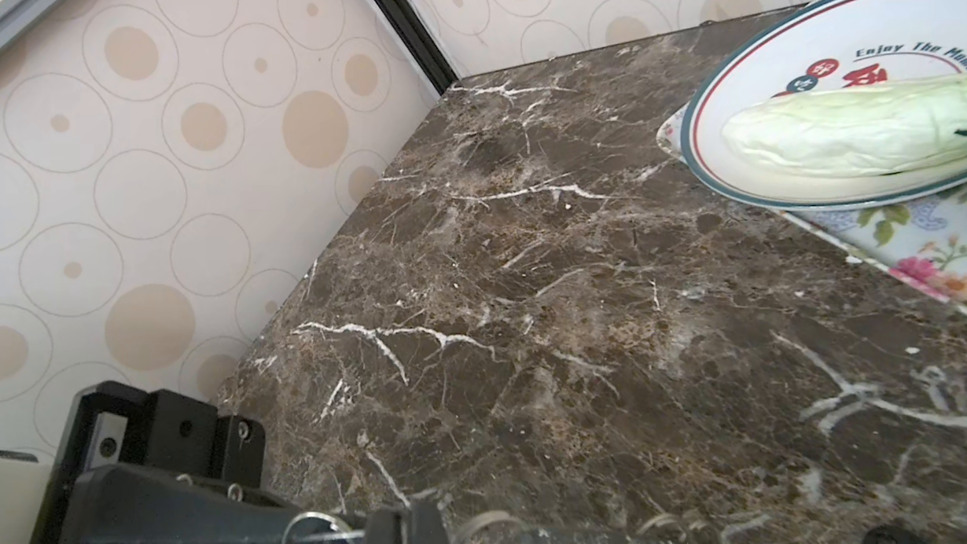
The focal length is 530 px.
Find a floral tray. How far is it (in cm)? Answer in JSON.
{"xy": [918, 240], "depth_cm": 27.1}
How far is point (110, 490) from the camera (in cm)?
15.0
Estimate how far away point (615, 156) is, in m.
0.468
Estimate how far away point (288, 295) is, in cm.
77.2
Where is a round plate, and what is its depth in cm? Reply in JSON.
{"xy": [950, 20], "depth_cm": 32.5}
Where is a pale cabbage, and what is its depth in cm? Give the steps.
Pixel: (891, 126)
Endpoints: (871, 85), (881, 174)
Span in the image = sqrt((881 - 871)**2 + (174 - 85)**2) = 90 px
True span ~ 4.6 cm
Depth = focal length * true span / span in the image = 530 * 4.6 / 90 = 27.1 cm
